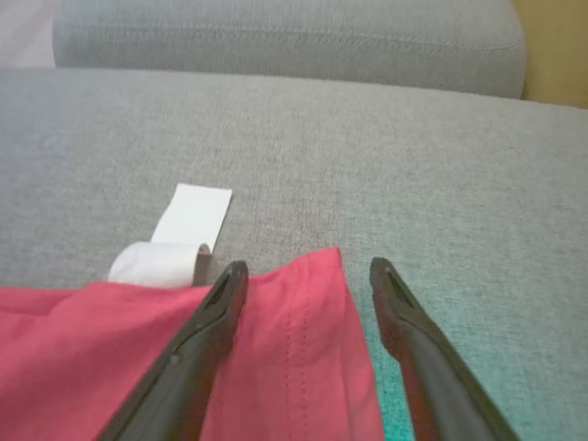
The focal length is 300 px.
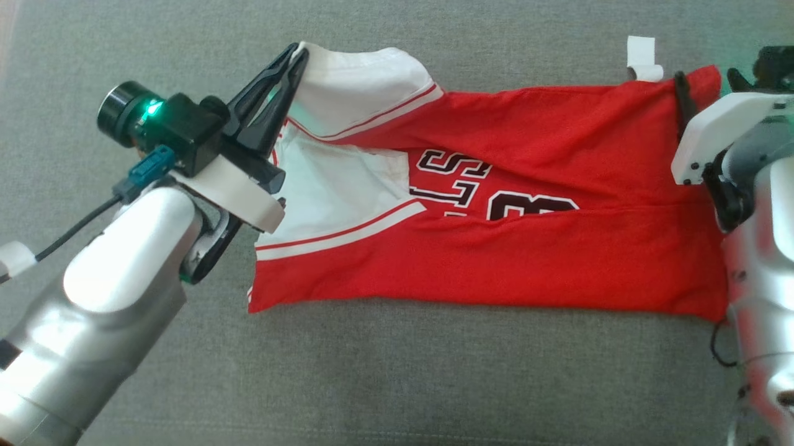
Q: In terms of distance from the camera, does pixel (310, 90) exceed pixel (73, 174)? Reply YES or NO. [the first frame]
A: YES
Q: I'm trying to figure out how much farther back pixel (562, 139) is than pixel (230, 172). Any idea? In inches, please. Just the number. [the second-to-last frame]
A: 1.3
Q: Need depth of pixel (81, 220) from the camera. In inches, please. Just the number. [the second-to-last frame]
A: 5.1
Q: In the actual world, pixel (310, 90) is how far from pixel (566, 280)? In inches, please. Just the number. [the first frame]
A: 6.9
